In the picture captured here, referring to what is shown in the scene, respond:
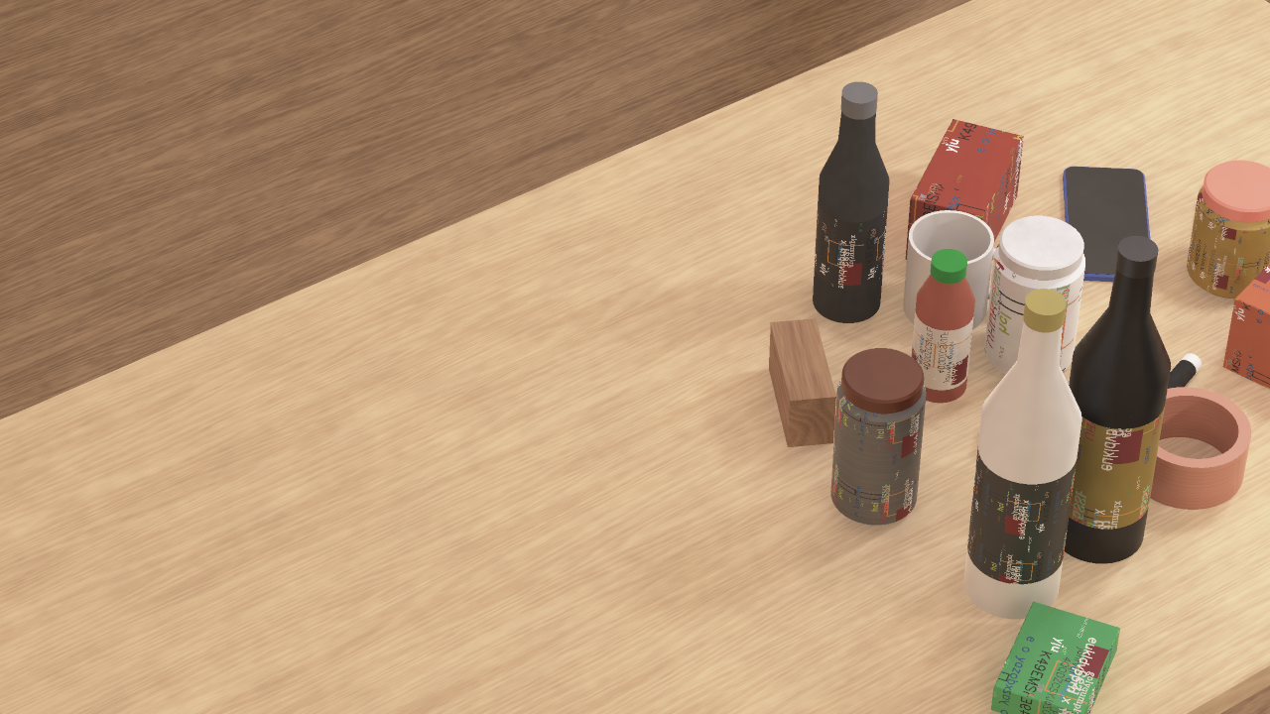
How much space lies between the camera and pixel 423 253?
277.3 cm

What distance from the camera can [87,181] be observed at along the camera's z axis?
394.2cm

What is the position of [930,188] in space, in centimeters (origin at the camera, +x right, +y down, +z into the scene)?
(26.1, -14.9, 272.9)

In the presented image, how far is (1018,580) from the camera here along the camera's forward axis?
2414 millimetres

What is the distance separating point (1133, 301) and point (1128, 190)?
0.515 m

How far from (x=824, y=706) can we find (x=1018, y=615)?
183mm

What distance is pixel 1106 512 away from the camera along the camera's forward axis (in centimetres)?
244.9

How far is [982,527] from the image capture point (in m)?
2.397

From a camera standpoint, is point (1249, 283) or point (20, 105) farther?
point (20, 105)

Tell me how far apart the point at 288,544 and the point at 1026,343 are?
632mm

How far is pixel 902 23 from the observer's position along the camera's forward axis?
4.199 m

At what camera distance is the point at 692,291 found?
2.736 meters

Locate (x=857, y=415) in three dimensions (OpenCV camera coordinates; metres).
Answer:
(0.176, 0.046, 2.440)

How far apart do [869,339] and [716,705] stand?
17.52 inches

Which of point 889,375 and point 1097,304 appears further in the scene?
point 1097,304

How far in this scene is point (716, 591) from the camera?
8.088ft
